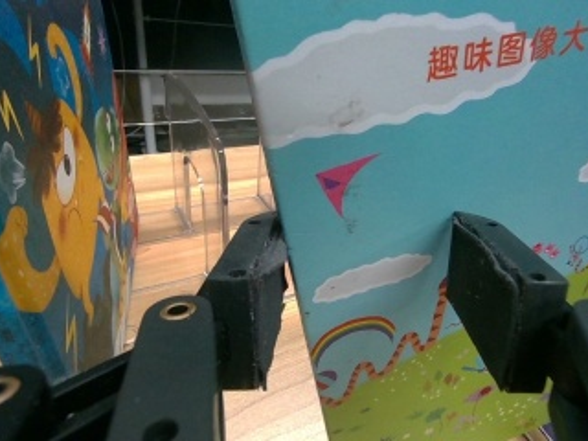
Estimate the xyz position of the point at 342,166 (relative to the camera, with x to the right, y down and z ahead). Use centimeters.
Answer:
(1.0, -1.1, 7.9)

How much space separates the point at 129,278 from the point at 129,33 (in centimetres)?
160.4

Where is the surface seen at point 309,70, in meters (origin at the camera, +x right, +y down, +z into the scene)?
(0.003, -0.026, 0.070)

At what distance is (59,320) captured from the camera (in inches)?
5.65

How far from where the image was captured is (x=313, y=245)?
0.282 ft

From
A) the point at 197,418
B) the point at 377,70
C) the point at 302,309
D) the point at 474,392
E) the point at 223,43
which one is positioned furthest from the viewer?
the point at 223,43

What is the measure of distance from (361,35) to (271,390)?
0.21 metres

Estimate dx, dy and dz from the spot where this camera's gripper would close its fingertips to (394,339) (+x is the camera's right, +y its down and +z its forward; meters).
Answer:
(0.009, 0.027, 0.001)

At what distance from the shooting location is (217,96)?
330mm

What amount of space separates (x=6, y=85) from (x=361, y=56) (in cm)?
10.6

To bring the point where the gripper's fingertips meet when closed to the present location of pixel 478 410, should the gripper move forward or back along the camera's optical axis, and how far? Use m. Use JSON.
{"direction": "forward", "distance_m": 0.048}

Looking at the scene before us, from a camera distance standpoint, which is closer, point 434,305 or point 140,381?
point 140,381

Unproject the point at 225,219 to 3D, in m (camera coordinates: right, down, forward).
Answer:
(-0.040, -0.001, 0.240)

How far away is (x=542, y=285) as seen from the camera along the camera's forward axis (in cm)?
6.4

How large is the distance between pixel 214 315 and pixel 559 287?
0.198 ft

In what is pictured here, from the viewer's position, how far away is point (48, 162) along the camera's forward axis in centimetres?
14.7

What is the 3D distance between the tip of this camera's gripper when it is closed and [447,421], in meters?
0.10

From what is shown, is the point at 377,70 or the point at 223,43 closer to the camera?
the point at 377,70

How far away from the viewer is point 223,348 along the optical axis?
0.07m

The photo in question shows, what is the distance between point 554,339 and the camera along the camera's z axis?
0.207 ft

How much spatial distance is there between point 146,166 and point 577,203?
0.41 meters

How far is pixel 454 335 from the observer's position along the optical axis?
0.12m

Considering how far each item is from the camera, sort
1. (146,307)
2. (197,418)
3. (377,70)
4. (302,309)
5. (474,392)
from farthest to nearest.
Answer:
(146,307)
(474,392)
(302,309)
(377,70)
(197,418)

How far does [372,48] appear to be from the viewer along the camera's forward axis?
0.234 feet

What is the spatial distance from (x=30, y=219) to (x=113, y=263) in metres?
0.11

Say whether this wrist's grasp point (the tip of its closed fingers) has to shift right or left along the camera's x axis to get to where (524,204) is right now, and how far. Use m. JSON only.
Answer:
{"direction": "right", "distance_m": 0.037}

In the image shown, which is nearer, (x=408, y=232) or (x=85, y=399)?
(x=85, y=399)
